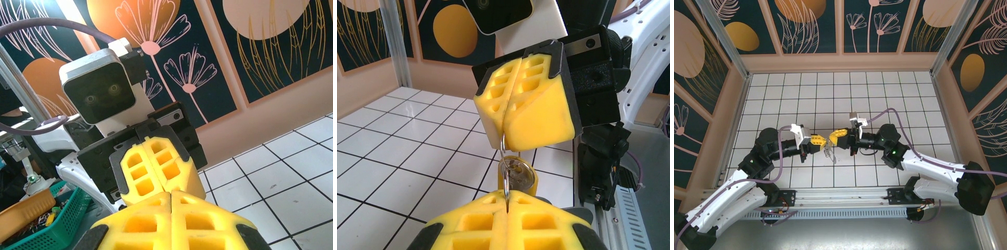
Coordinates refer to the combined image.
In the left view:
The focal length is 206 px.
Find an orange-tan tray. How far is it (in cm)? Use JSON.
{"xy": [21, 213], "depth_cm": 58.7}
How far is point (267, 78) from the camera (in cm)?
65.4
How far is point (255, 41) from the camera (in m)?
0.62
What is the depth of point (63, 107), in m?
0.67
